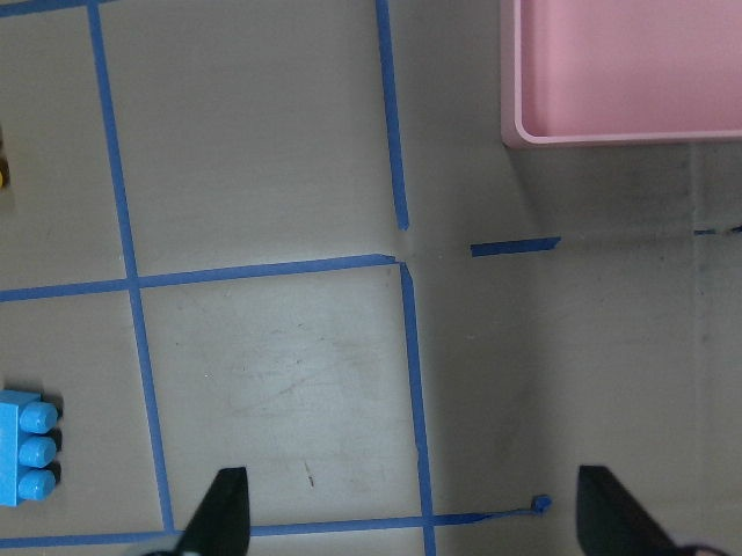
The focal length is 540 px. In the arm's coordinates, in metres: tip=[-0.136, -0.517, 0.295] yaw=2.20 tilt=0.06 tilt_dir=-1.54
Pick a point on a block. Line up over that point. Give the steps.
Block: pixel (29, 417)
Going straight down, the gripper lands at: (409, 318)
Error right in the image ≈ -0.331 m
Error up in the image ≈ -0.081 m
Image right, in the arm's axes = (cos(yaw), sin(yaw)) = (cos(2.20), sin(2.20)) = (-0.589, 0.808)
Image up, in the arm's axes = (-sin(yaw), cos(yaw)) = (-0.808, -0.589)
Move = error right * image right + error up * image up = -0.331 * (-0.589, 0.808) + (-0.081) * (-0.808, -0.589) = (0.260, -0.220) m
New position = tip + move = (-0.136, -0.517) + (0.260, -0.220) = (0.124, -0.737) m
Distance to move = sqrt(0.260^2 + (-0.220)^2) = 0.341 m
Lined up to begin with (within 0.02 m)? 0.341 >= 0.02, so no
